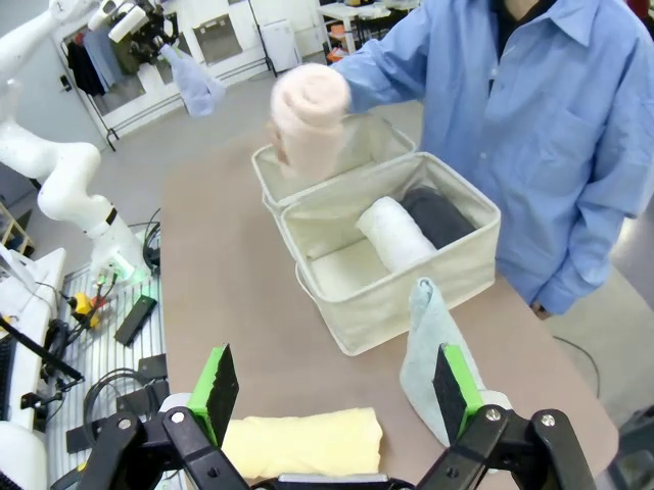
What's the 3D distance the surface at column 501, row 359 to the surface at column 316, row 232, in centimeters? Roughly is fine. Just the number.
37

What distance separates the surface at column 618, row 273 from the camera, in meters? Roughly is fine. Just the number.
1.42

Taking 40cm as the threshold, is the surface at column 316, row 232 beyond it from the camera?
yes

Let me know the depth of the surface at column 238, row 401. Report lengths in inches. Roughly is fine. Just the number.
21

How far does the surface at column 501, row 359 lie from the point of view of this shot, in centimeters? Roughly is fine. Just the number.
49

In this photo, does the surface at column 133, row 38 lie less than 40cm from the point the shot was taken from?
no

